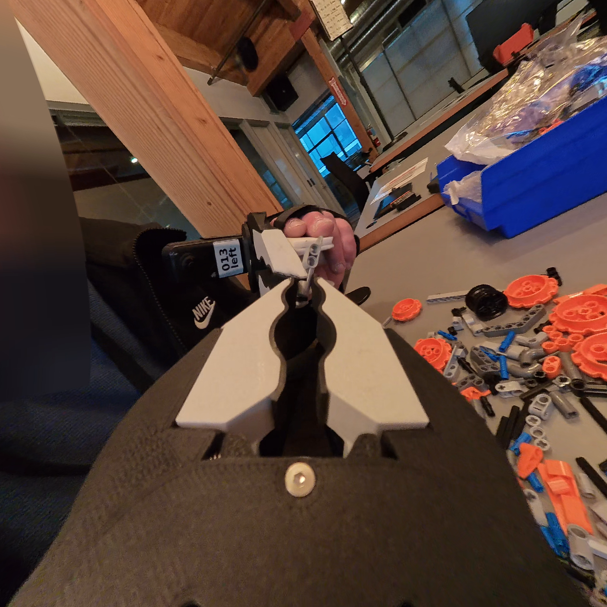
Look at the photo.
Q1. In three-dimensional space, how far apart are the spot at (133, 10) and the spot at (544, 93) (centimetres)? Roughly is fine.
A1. 83 centimetres.

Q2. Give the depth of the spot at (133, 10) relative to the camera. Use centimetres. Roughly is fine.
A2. 56 centimetres.

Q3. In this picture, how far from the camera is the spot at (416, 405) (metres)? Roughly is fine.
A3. 0.07 metres.

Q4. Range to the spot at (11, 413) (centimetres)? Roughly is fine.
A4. 18 centimetres.

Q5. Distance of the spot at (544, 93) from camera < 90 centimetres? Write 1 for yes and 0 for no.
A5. 1

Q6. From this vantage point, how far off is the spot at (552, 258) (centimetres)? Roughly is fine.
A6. 27 centimetres.

